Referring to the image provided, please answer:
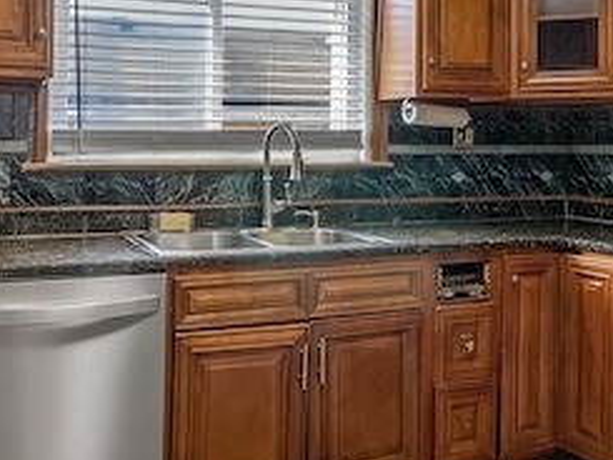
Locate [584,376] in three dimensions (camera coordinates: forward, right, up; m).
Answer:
(2.96, 1.01, -0.53)

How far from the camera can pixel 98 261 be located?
7.36 feet

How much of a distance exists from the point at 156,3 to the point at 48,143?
2.23 ft

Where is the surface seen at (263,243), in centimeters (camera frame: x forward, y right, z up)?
(285, -16, -4)

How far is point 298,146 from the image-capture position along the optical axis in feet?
9.68

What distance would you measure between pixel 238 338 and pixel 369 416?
568 millimetres

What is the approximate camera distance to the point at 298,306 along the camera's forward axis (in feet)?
8.36

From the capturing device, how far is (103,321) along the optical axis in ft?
7.33

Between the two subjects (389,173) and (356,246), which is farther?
(389,173)

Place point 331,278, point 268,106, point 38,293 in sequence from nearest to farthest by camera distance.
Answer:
point 38,293
point 331,278
point 268,106

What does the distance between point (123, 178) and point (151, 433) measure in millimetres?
940

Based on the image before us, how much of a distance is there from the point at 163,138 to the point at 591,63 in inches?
66.5

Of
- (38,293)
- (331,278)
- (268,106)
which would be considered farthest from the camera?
(268,106)

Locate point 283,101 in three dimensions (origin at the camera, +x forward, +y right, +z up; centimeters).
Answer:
(317, -10, 54)

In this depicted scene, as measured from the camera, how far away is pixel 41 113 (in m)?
2.65

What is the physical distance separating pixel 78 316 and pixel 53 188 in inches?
27.1

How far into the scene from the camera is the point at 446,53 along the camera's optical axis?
9.86 ft

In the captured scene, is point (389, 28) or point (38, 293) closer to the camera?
point (38, 293)

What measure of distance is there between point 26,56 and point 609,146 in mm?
2468

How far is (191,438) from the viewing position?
7.95 ft

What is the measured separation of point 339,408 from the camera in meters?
2.65

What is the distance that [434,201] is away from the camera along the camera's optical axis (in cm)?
340

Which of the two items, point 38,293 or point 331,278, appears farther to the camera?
point 331,278
